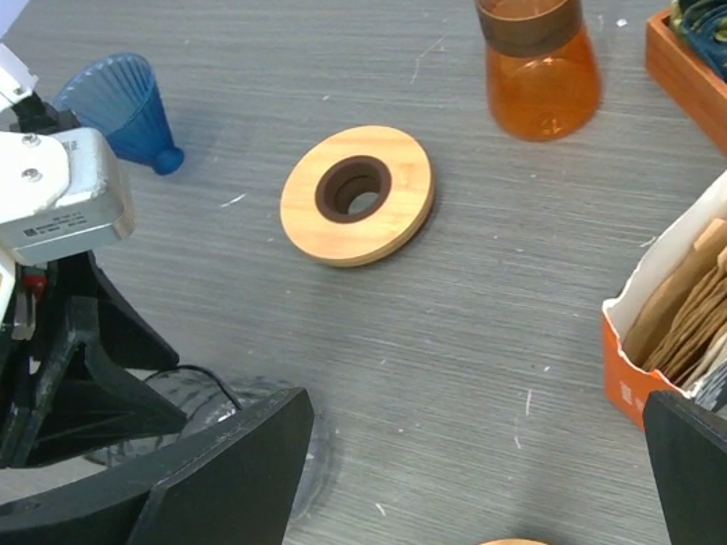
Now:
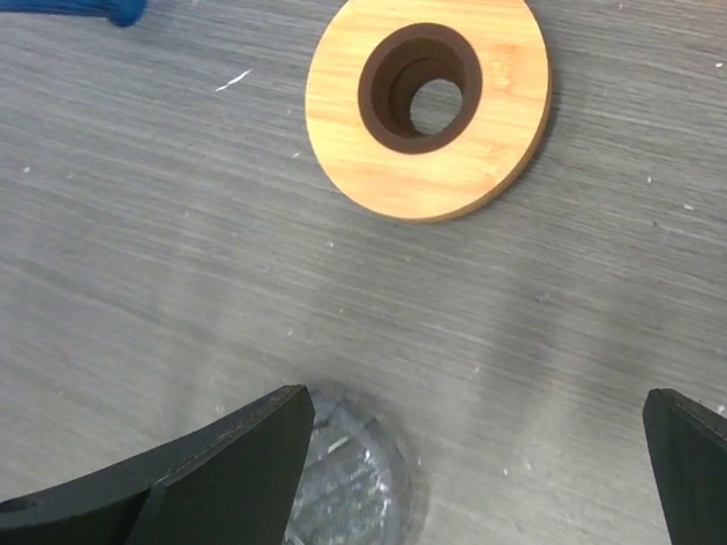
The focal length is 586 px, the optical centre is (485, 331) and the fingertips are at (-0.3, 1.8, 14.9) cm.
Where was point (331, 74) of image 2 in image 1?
[299, 185]
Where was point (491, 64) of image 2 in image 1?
[397, 173]
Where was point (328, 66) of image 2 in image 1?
[297, 181]
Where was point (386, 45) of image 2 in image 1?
[335, 167]
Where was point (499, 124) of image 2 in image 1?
[400, 203]
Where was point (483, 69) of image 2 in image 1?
[392, 176]
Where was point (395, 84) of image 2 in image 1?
[339, 192]
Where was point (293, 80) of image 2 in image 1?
[274, 198]
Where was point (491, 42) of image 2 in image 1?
[398, 163]
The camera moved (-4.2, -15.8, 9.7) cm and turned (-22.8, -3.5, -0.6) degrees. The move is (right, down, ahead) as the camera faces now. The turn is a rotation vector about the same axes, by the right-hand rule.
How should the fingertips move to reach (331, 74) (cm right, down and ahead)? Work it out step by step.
Match in image 1: (299, 185)
Lens distortion: small
Corrected for the turn = (299, 185) rotated by (22.8, 3.5, 0.6) degrees = (307, -103)
Parallax in y = -103 - 74 = -177 px
Pixels from centre = -103 - 331 = -434 px
Depth = (focal length * move down - pixels from centre * move ahead) / parallax = (586 * (-15.8) - (-434) * 9.7) / (-177) = (-9258.8 - (-4209.8)) / (-177) = -5049 / (-177) = 28.5 cm
Right of the camera = (x - centre x) * depth / focal length = (331 - 485) * 28.5 / 586 = -7.5 cm
Down from the camera = (y - centre y) * depth / focal length = (74 - 331) * 28.5 / 586 = -12.5 cm
From the fingertips = (right, down, depth) - fingertips = (-7.5, -12.5, 28.5) - (-0.3, 1.8, 14.9) = (-7.2, -14.3, 13.6) cm
Between the fingers? no
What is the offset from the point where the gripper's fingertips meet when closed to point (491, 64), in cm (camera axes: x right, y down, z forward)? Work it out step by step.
Match in image 1: (397, 173)
Lens distortion: small
Corrected for the turn = (397, 173) rotated by (22.8, 3.5, 0.6) degrees = (422, -123)
Parallax in y = -123 - 64 = -187 px
Pixels from centre = -123 - 331 = -454 px
Depth = (focal length * move down - pixels from centre * move ahead) / parallax = (586 * (-15.8) - (-454) * 9.7) / (-187) = (-9258.8 - (-4403.8)) / (-187) = -4855 / (-187) = 26.0 cm
Right of the camera: about 0.3 cm
Down from the camera: about -12.0 cm
From the fingertips = (right, down, depth) - fingertips = (0.3, -12.0, 26.0) - (-0.3, 1.8, 14.9) = (0.6, -13.8, 11.1) cm
Between the fingers? no
